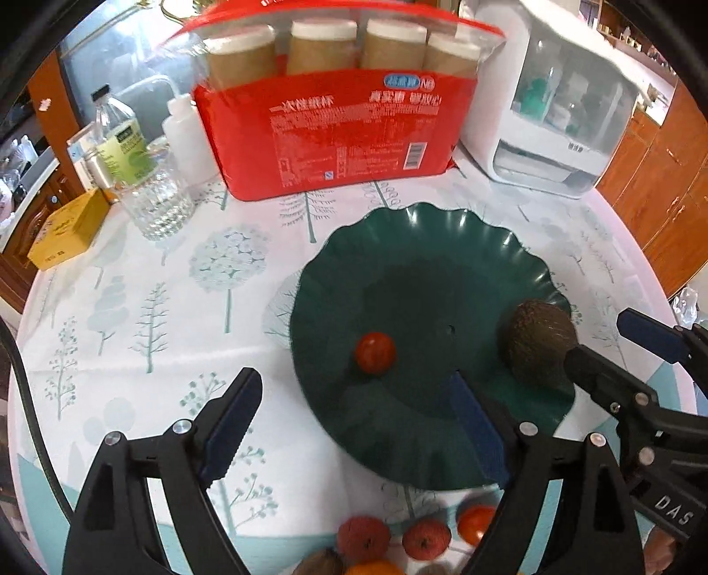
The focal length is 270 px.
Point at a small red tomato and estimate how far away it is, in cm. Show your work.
Position in the image: (375, 354)
Edges: (375, 332), (375, 375)
Span in pixels = 375 - 332 = 43 px
Actual span ≈ 2.9 cm
Depth = focal length × actual span / span in pixels = 270 × 2.9 / 43 = 18.2 cm
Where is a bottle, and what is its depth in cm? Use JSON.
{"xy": [190, 146], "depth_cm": 25.4}
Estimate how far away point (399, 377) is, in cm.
18.5
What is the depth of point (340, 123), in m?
0.214
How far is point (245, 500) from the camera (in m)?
0.140
